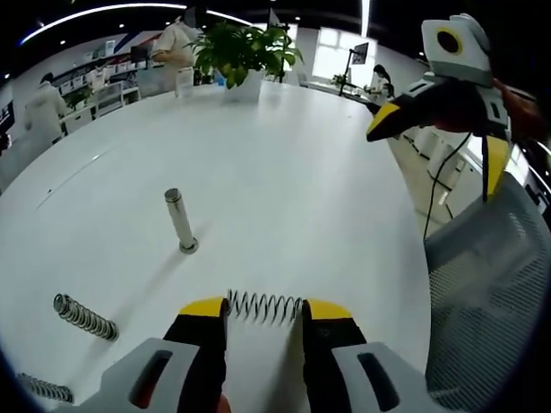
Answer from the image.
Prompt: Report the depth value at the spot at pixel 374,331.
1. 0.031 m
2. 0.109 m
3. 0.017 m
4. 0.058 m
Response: 2. 0.109 m

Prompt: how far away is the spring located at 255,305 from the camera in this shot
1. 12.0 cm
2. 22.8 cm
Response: 1. 12.0 cm

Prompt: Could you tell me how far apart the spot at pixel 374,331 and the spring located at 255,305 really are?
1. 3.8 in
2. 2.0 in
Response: 1. 3.8 in

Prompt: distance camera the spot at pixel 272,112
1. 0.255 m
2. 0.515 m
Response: 2. 0.515 m

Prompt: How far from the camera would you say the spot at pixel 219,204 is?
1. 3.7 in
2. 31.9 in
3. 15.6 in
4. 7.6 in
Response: 4. 7.6 in

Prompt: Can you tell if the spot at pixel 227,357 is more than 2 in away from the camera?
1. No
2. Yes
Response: 2. Yes

